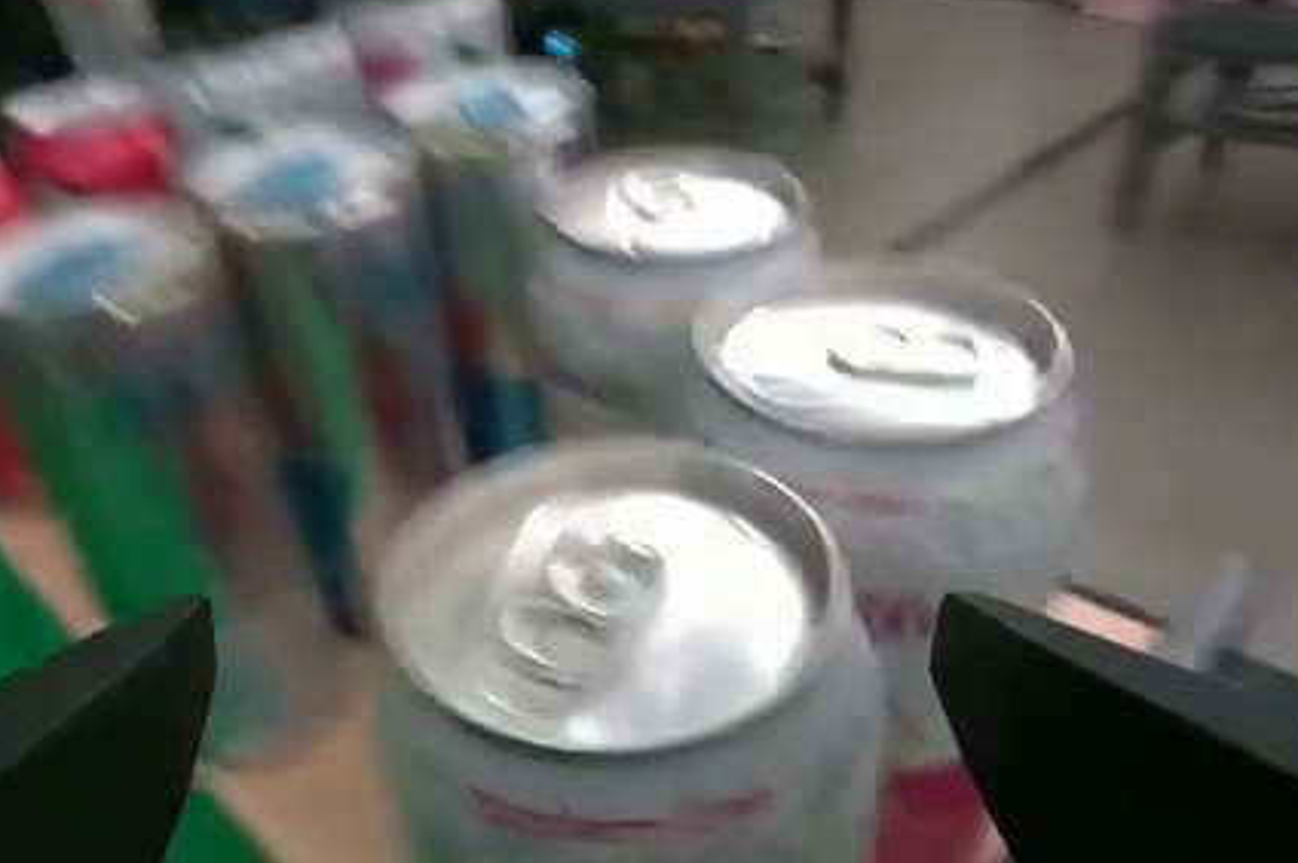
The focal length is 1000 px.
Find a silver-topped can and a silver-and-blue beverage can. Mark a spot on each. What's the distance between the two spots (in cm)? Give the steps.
Silver-topped can: pixel (635, 687), depth ≈ 11.4 cm
Silver-and-blue beverage can: pixel (497, 117), depth ≈ 23.5 cm
Difference in the image plane ≈ 11.0 cm
Depth difference = 23.5 - 11.4 = 12.1 cm
Straight-line distance = √(difference in the image plane² + depth difference²) = √(11.0² + 12.1²) = 16.4 cm
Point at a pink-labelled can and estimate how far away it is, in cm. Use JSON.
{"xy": [886, 377], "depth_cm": 14.6}
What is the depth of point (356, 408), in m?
0.237
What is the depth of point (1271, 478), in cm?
170.2
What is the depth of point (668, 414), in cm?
20.4
